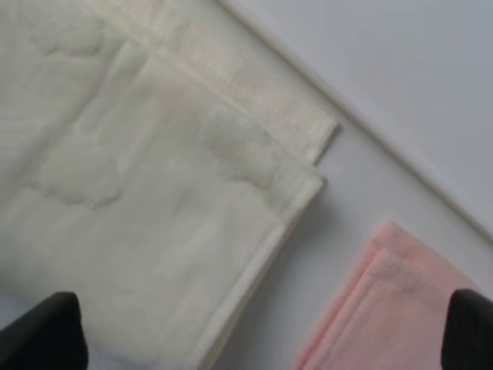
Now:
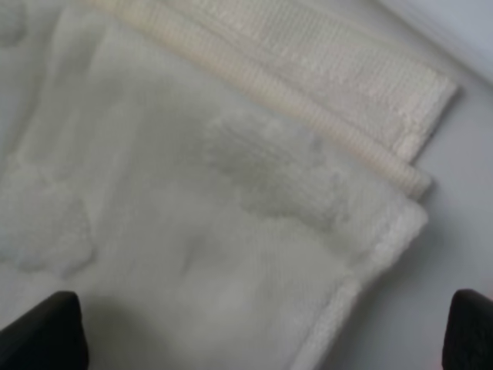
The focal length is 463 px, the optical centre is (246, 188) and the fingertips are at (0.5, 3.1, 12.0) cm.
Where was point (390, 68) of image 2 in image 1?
[303, 107]
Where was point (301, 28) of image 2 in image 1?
[254, 79]
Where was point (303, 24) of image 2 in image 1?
[255, 77]
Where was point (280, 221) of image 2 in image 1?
[239, 184]
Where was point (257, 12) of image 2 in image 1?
[230, 66]
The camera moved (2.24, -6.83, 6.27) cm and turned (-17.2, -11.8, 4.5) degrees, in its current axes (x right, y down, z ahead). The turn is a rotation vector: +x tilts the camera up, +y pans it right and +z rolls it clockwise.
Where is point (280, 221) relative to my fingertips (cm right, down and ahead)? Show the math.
In image 1: (239, 184)
Lens distortion: small
Without the rotation = (239, 184) rotated by (17.2, 11.8, -4.5) degrees = (332, 35)
Parallax in y = 35 - 221 = -186 px
Pixels from centre = 35 - 188 = -153 px
Depth = (focal length * move down - pixels from centre * move ahead) / parallax = (463 * (-6.83) - (-153) * 6.27) / (-186) = (-3162.29 - (-959.31)) / (-186) = -2202.98 / (-186) = 11.8 cm
Right of the camera = (x - centre x) * depth / focal length = (280 - 246) * 11.8 / 463 = 0.9 cm
Down from the camera = (y - centre y) * depth / focal length = (221 - 188) * 11.8 / 463 = 0.8 cm
Offset = (right, down, depth) - fingertips = (0.9, 0.8, 11.8) - (0.5, 3.1, 12.0) = (0.4, -2.3, -0.2) cm
Is that point where the fingertips would close? no
